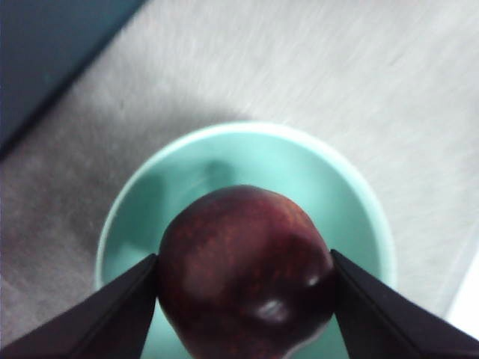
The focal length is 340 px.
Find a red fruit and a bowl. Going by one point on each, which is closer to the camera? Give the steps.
Red fruit: at (247, 271), depth ~ 9.6 cm
Bowl: at (278, 158), depth ~ 17.4 cm
Compare the depths: 9.6 < 17.4
Answer: red fruit
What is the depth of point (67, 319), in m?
0.080
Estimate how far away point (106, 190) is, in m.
0.188
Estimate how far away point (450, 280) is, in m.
0.214
